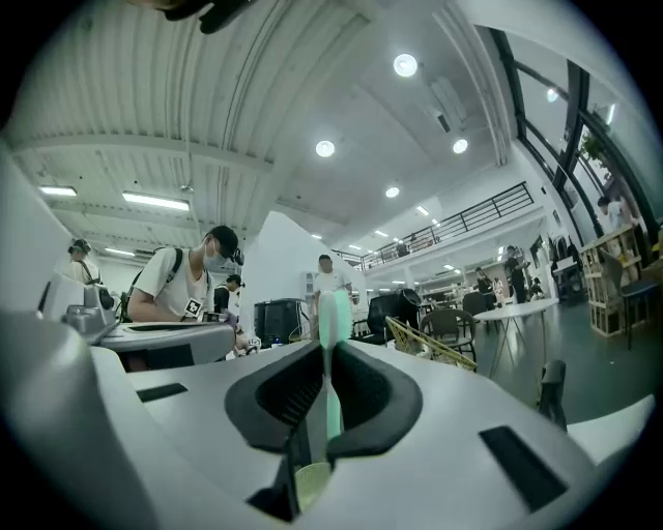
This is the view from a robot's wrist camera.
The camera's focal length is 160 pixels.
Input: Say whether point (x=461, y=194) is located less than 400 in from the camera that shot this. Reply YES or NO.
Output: YES.
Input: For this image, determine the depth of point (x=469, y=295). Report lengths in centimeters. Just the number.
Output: 217.6
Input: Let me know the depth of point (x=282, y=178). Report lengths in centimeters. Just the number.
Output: 168.4
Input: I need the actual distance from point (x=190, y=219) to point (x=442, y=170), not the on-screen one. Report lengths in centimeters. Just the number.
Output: 733.0
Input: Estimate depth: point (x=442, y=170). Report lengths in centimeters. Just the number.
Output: 428.7
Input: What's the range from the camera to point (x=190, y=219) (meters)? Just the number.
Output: 2.422
